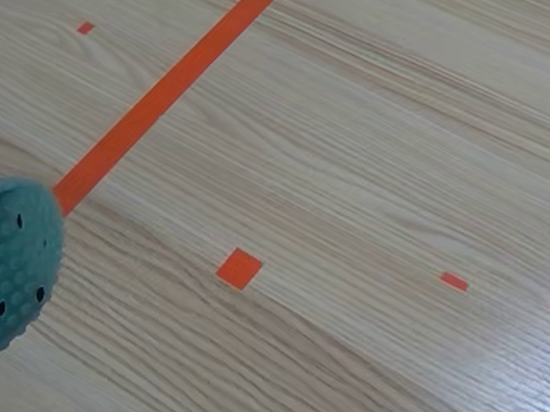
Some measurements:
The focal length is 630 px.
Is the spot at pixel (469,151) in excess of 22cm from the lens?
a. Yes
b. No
a
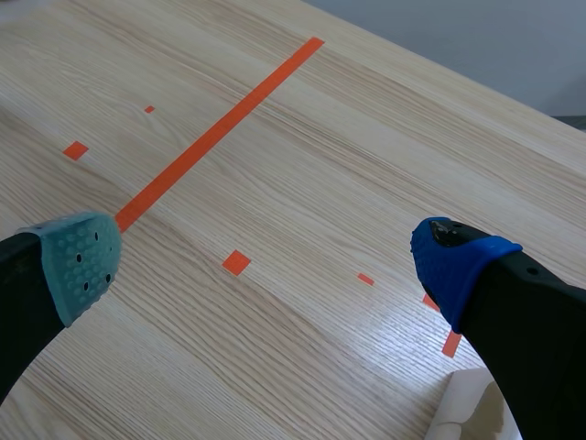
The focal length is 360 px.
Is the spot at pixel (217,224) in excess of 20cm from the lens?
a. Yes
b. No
a
